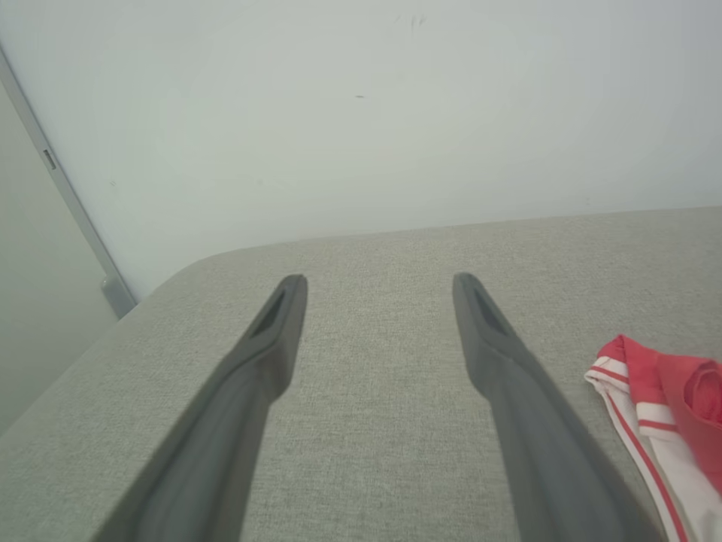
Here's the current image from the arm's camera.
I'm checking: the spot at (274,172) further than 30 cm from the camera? Yes.
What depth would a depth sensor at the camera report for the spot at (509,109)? About 55.2 cm.
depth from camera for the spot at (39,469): About 27.5 cm.
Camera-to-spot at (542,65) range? About 51.2 cm.
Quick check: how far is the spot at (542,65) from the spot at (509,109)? About 7.5 cm.
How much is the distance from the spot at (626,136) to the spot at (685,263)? About 34.1 cm.
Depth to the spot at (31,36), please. About 63.2 cm.
